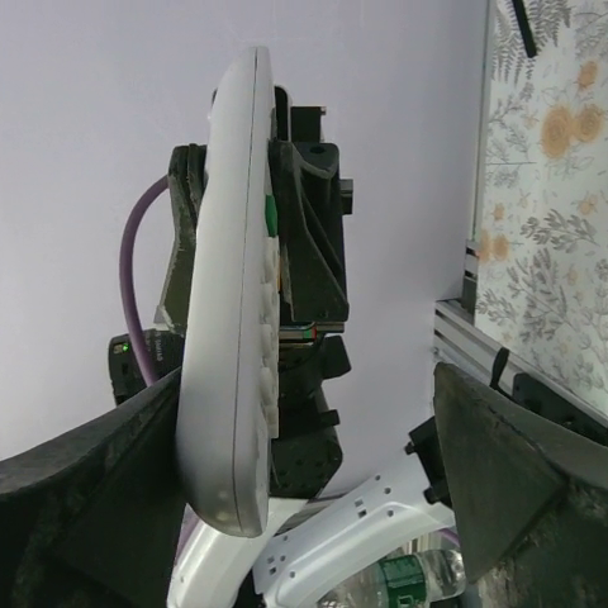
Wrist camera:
So is the remote left of the fingers, or right of them?
Answer: Easy: left.
